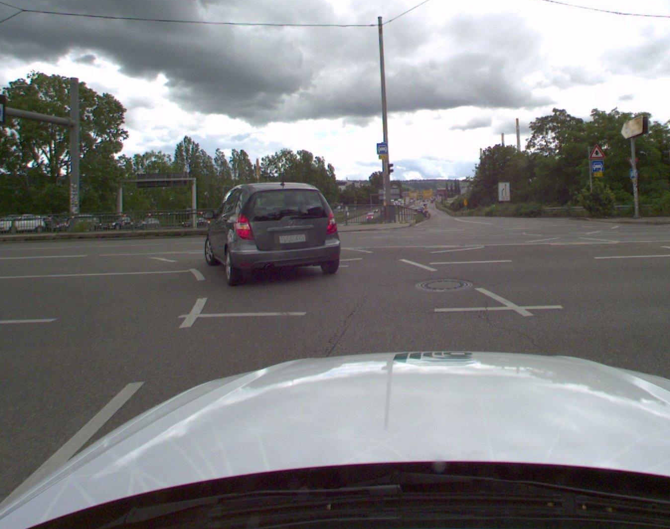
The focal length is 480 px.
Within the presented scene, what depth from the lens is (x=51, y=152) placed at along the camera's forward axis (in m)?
65.3

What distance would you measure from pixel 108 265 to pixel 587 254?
9.95 meters

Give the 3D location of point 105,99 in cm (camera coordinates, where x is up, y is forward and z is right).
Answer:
(2338, 7218, -3152)

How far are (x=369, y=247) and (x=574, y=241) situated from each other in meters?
5.02

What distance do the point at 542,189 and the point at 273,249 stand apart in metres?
41.4

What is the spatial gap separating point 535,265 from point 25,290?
326 inches

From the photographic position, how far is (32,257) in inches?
592

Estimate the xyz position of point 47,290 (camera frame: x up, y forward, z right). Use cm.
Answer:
(-29, 887, -439)

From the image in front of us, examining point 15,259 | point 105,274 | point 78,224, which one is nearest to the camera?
point 105,274

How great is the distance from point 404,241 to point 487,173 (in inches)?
2652

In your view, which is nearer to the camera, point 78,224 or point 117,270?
point 117,270

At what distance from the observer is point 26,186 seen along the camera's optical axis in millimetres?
65882

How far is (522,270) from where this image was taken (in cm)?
755

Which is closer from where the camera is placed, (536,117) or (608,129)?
(608,129)

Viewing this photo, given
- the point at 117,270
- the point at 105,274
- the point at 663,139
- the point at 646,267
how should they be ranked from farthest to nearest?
the point at 663,139 → the point at 117,270 → the point at 105,274 → the point at 646,267

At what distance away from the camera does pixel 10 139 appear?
62115 millimetres

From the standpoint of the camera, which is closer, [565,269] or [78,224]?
[565,269]

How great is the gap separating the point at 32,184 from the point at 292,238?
235ft

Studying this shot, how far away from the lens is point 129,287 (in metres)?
8.54

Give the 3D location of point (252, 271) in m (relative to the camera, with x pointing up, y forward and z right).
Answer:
(-0.07, 7.59, -1.13)

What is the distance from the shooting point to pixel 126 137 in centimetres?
7297

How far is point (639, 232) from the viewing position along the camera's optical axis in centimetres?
1264

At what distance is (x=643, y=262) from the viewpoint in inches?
288
